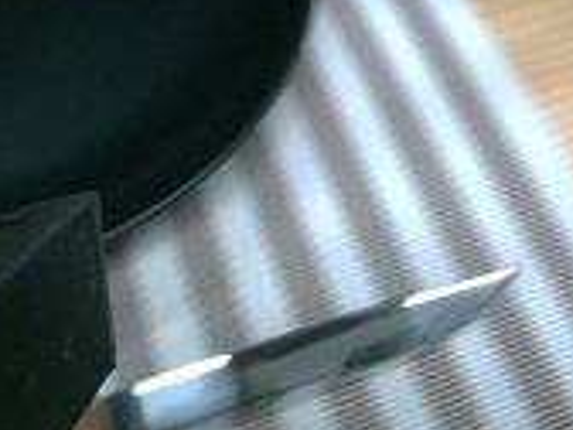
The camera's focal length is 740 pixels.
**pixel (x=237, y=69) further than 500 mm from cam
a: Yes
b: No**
b

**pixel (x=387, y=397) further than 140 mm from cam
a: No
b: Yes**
b

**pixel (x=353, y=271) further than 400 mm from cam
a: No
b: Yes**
a

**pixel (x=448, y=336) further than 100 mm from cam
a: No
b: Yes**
b

